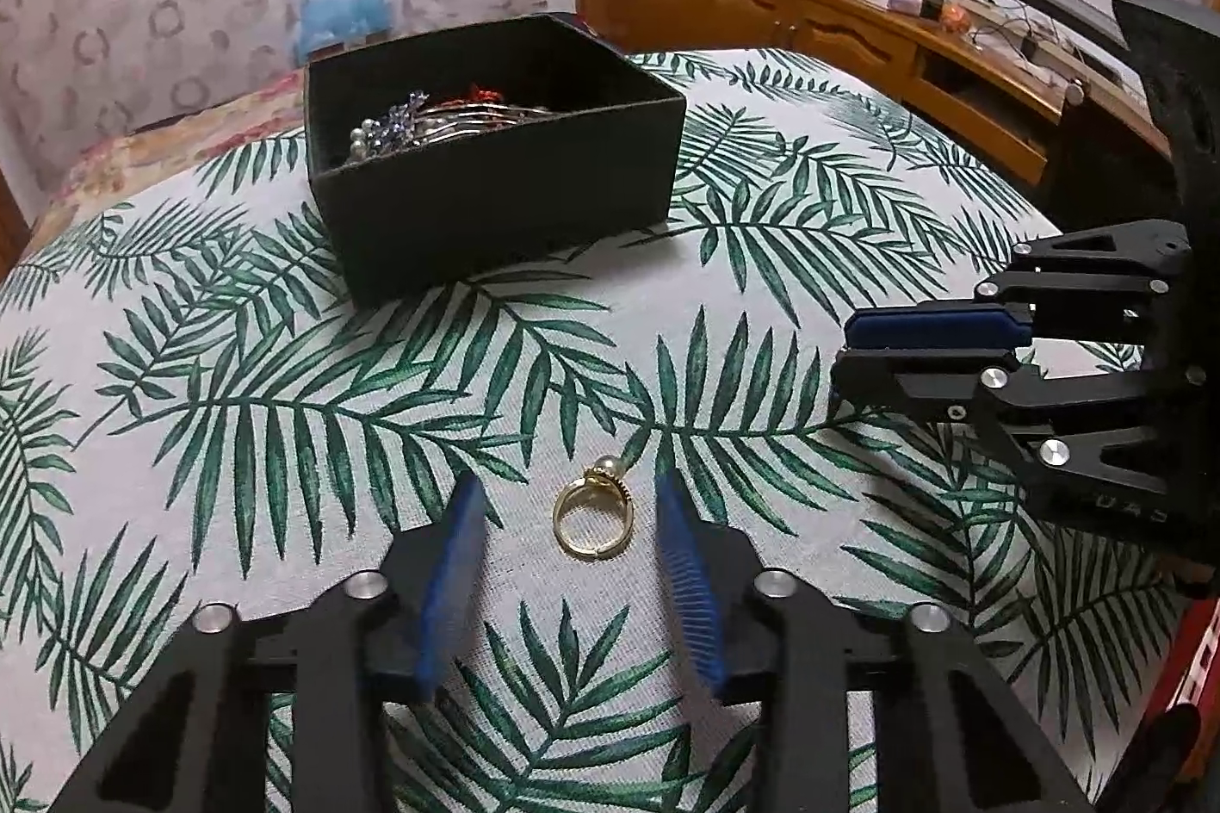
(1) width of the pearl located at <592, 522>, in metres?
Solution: 0.022
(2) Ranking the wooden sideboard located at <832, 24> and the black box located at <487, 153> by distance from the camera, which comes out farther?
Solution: wooden sideboard
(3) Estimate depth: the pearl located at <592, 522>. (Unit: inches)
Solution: 5.2
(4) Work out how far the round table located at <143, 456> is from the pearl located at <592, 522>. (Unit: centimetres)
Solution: 15.1
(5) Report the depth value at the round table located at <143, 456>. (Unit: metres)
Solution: 0.134
